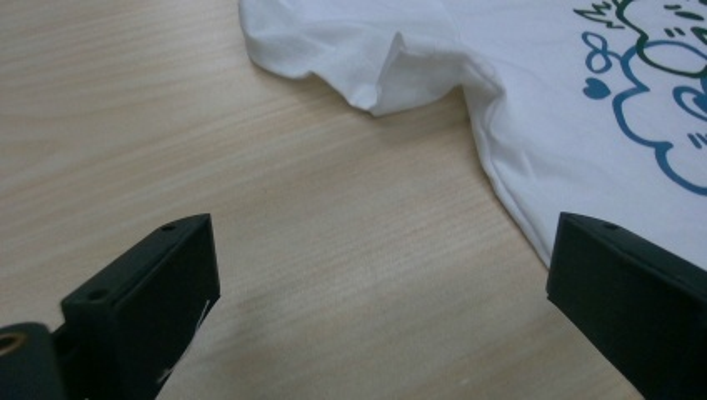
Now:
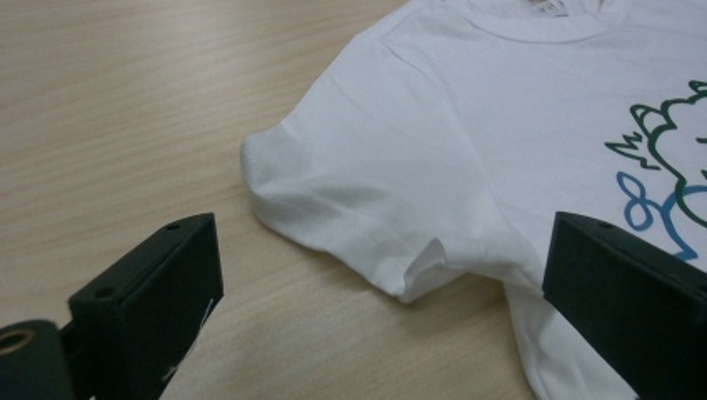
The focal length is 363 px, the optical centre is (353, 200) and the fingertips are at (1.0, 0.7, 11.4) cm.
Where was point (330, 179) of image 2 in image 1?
[317, 26]
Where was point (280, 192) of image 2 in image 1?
[273, 34]
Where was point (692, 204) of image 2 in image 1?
[652, 53]
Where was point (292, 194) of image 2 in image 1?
[283, 35]
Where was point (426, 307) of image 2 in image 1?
[397, 125]
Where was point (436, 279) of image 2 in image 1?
[402, 90]
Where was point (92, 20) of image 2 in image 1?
out of view
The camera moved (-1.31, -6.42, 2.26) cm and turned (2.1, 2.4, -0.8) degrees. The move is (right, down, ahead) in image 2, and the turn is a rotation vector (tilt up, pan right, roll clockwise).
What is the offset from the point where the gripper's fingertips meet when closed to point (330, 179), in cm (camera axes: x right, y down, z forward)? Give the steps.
Same point in image 1: (317, 26)
Lens distortion: small
Without the rotation = (317, 26) rotated by (-2.1, -2.4, 0.8) degrees = (305, 41)
Shift in y = 41 − 179 = -138 px
Pixels from centre = 41 − 200 = -159 px
Depth = (focal length × move down − pixels from centre × move ahead) / shift = (363 × (-6.42) − (-159) × 2.26) / (-138) = (-2330.46 − (-359.34)) / (-138) = -1971.12 / (-138) = 14.3 cm
Right of the camera = (x − centre x) × depth / focal length = (330 − 353) × 14.3 / 363 = -0.9 cm
Down from the camera = (y − centre y) × depth / focal length = (179 − 200) × 14.3 / 363 = -0.8 cm
Offset = (right, down, depth) − fingertips = (-0.9, -0.8, 14.3) − (1.0, 0.7, 11.4) = (-1.9, -1.5, 2.9) cm
If I closed now, would that point be between the fingertips? no
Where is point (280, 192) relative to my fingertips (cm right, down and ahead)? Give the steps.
Same point in image 1: (273, 34)
Lens distortion: small
Without the rotation = (273, 34) rotated by (-2.1, -2.4, 0.8) degrees = (261, 47)
Shift in y = 47 − 192 = -145 px
Pixels from centre = 47 − 200 = -153 px
Depth = (focal length × move down − pixels from centre × move ahead) / shift = (363 × (-6.42) − (-153) × 2.26) / (-145) = (-2330.46 − (-345.78)) / (-145) = -1984.68 / (-145) = 13.7 cm
Right of the camera = (x − centre x) × depth / focal length = (280 − 353) × 13.7 / 363 = -2.8 cm
Down from the camera = (y − centre y) × depth / focal length = (192 − 200) × 13.7 / 363 = -0.3 cm
Offset = (right, down, depth) − fingertips = (-2.8, -0.3, 13.7) − (1.0, 0.7, 11.4) = (-3.8, -1.0, 2.3) cm
If I closed now, would that point be between the fingertips? no
